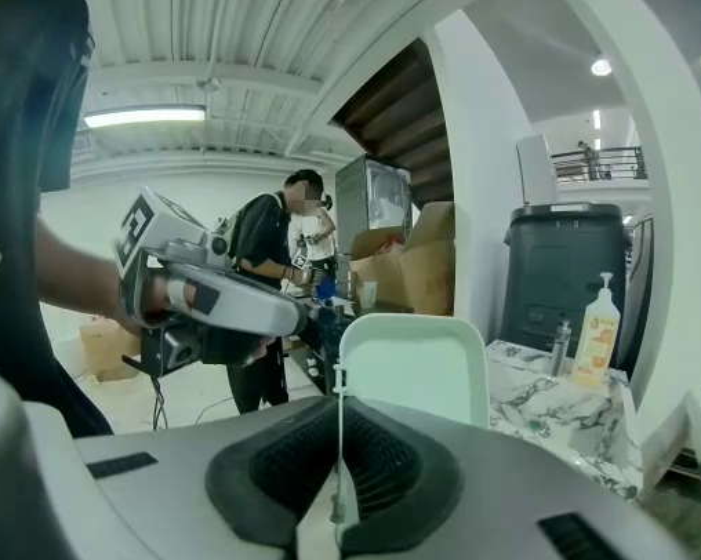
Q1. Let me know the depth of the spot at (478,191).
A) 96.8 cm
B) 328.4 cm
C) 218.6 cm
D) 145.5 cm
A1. A

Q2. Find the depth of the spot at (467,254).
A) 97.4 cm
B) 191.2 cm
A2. A

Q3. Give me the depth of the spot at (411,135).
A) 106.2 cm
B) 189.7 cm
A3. B

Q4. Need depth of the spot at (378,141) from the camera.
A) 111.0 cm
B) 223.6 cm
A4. B

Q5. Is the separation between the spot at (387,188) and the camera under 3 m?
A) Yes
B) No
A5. A

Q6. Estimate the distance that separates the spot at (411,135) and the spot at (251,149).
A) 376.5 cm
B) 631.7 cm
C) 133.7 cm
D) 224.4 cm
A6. D

